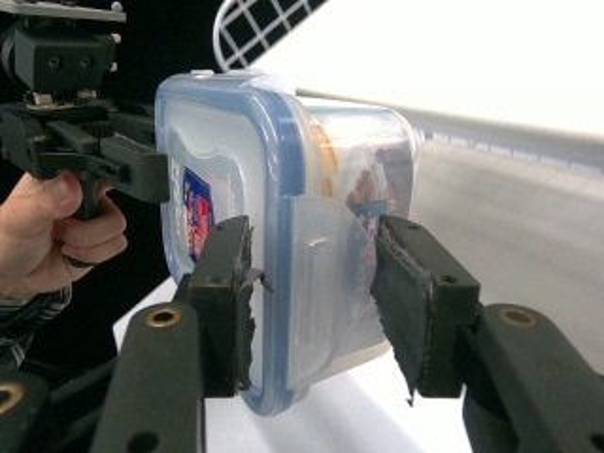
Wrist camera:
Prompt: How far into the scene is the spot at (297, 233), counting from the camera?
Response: 9.4 centimetres

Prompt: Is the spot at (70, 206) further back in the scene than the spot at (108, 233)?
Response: no

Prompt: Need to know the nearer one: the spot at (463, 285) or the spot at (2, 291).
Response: the spot at (463, 285)

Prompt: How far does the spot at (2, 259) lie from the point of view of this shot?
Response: 25.9 centimetres

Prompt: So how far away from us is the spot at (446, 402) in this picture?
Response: 29.1 centimetres

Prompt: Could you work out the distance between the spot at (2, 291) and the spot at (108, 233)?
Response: 11.7 centimetres

